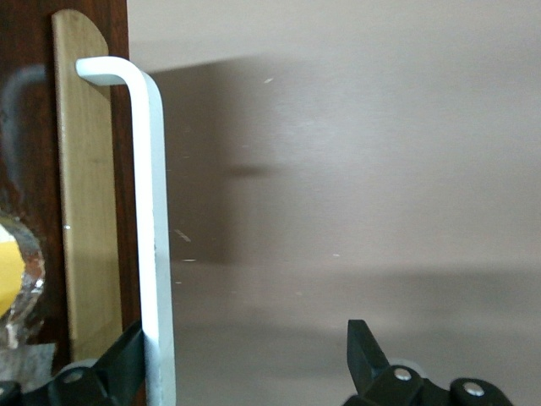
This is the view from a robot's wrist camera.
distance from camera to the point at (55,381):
0.104 metres
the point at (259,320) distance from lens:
0.278 metres
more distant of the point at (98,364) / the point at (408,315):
the point at (408,315)
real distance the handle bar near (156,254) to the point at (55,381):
0.051 metres
